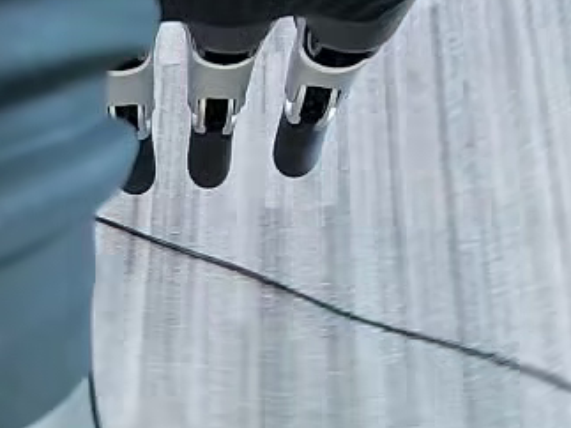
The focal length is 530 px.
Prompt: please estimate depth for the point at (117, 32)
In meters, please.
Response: 0.062 metres

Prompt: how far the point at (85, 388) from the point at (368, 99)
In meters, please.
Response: 0.609 metres

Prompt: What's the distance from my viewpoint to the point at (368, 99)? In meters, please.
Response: 0.651 metres

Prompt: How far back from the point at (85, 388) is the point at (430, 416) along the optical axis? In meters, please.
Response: 0.484 metres

